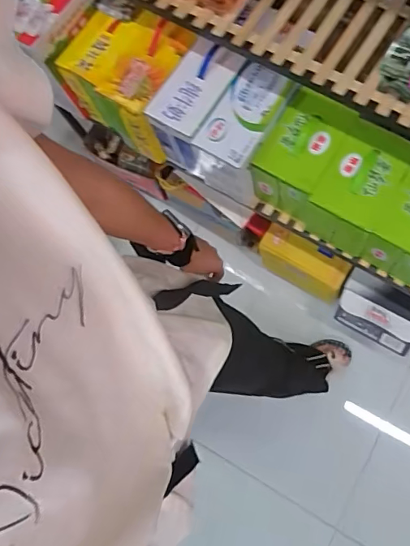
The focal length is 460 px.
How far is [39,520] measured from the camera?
29.8 cm

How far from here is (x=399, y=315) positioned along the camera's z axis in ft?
3.767

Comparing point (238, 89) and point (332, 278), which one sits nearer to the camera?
point (238, 89)

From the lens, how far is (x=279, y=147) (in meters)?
0.902

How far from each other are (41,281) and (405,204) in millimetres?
730

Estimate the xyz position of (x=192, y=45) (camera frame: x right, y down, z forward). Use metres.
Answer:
(-0.023, -0.461, 0.923)

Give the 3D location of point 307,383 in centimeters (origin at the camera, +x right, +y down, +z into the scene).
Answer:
(27.8, 29.2, 123.6)

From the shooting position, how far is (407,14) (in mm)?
767

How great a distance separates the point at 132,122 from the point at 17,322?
0.757 m

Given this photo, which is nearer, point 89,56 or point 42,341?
point 42,341

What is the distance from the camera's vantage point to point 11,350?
0.271 m

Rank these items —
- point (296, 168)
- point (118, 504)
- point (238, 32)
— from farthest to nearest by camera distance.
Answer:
point (296, 168), point (238, 32), point (118, 504)

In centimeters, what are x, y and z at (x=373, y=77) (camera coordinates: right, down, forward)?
(28.6, -33.2, 73.3)

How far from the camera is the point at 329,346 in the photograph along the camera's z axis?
4.446ft

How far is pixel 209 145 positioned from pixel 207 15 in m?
0.230

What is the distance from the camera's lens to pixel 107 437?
366 mm

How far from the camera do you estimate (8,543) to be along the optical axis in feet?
0.909

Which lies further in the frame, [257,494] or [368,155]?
[257,494]

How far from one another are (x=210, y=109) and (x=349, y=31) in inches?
11.95

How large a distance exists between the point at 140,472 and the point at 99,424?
9.1 cm

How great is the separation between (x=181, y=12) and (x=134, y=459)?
752 millimetres

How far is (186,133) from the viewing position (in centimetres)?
90.6

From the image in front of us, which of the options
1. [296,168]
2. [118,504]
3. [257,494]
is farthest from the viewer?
[257,494]
